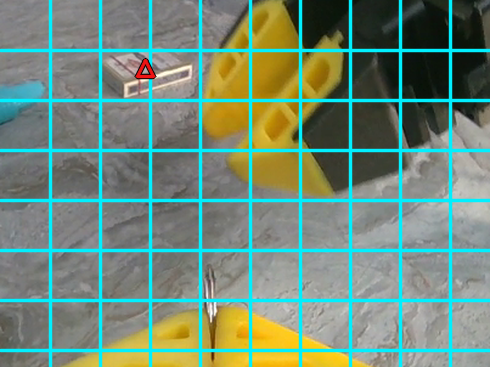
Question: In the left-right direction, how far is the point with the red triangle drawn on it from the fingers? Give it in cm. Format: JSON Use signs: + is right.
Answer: {"right_cm": -6.8}

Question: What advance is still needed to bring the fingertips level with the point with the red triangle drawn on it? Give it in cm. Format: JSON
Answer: {"value_cm": 43.1}

